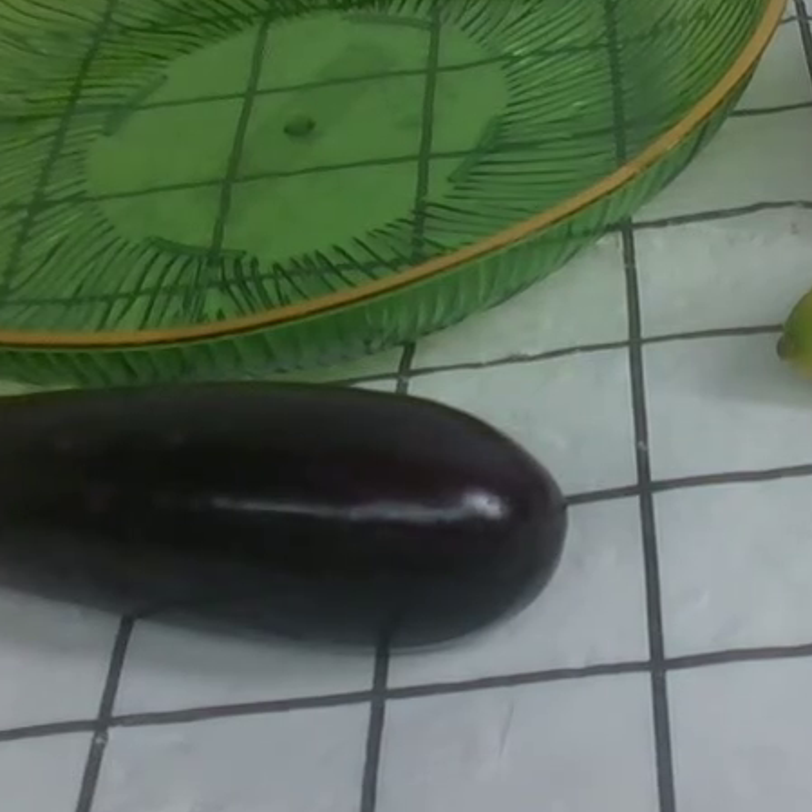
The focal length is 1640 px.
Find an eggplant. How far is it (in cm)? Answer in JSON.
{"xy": [304, 512], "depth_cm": 26.6}
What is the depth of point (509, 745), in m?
0.271
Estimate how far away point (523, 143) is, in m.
0.401
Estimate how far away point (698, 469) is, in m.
0.310
